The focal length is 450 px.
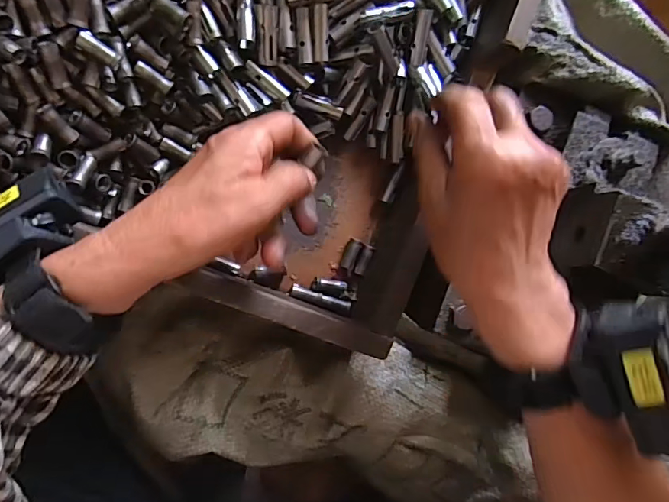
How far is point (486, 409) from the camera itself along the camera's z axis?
385 millimetres

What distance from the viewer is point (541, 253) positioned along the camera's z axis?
0.868ft

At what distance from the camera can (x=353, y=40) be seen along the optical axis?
32.1 centimetres

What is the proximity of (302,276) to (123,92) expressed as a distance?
0.183 m

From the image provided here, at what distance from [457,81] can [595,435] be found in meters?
0.243

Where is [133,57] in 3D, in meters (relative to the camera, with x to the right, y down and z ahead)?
(-0.124, -0.118, 0.264)

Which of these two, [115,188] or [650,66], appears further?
[650,66]

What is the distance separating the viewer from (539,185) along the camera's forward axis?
24.1cm

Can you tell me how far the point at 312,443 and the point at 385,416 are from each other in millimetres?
60

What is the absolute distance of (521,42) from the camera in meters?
0.311

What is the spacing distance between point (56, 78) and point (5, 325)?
0.145 meters

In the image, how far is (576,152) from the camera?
1.173ft

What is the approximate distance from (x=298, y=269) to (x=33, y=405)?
195 millimetres

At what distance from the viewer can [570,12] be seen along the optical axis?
363 mm

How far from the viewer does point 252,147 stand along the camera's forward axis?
0.239m

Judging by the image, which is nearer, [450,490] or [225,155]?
[225,155]

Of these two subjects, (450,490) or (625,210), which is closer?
(625,210)

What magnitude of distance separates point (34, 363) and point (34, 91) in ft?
0.520

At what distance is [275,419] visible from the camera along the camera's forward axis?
14.15 inches

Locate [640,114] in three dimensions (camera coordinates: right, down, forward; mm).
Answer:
(235, -107, 370)

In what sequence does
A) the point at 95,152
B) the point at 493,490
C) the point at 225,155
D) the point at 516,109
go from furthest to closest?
the point at 493,490 > the point at 95,152 > the point at 516,109 > the point at 225,155

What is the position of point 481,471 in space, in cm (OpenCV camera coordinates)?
(12.1, 18.4, 39.7)

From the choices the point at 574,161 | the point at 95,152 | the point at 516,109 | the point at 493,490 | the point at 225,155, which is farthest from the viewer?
the point at 493,490
